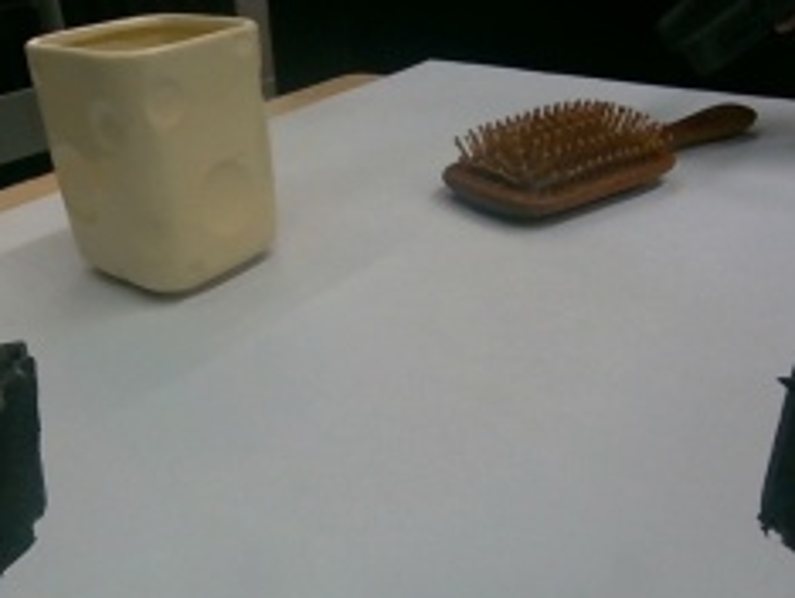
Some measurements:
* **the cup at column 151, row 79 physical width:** 3.7 inches
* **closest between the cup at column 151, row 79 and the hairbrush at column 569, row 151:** the cup
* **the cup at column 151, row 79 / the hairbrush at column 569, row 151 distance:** 9.2 inches
